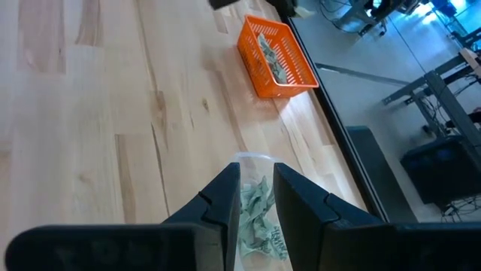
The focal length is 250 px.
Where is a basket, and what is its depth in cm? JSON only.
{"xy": [276, 31], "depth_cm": 48.8}
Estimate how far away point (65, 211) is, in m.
0.224
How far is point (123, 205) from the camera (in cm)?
25.1
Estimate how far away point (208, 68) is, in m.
0.404
